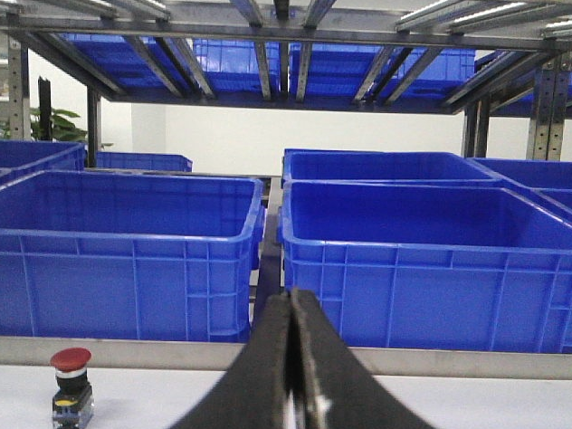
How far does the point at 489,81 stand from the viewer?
6.042ft

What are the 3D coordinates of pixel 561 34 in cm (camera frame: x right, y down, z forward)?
(82.9, -54.1, 134.5)

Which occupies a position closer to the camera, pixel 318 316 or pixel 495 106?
pixel 318 316

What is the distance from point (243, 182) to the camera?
0.836 meters

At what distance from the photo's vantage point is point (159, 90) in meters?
2.277

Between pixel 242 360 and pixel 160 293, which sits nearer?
pixel 242 360

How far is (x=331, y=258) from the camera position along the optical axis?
0.554m

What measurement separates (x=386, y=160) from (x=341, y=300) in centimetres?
62.9

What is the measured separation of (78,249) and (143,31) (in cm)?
95.3

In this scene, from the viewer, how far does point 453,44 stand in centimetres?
134.6

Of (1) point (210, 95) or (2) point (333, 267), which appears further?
(1) point (210, 95)

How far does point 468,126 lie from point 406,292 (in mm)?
1814

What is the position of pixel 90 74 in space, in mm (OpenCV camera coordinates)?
(-876, -628, 1999)

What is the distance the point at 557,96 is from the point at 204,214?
4.326ft

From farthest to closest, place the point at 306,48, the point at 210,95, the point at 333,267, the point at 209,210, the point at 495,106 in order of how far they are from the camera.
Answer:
the point at 210,95
the point at 495,106
the point at 306,48
the point at 209,210
the point at 333,267

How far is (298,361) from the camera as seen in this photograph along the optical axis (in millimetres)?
92

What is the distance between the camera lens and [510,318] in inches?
22.79

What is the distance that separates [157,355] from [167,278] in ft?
0.348

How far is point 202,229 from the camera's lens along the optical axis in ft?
2.823

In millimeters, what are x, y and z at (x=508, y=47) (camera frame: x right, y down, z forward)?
(677, -509, 1365)

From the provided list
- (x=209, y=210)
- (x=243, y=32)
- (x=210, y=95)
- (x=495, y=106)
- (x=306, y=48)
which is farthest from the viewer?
(x=210, y=95)

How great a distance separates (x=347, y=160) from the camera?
44.18 inches

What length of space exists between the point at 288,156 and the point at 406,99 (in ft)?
4.421
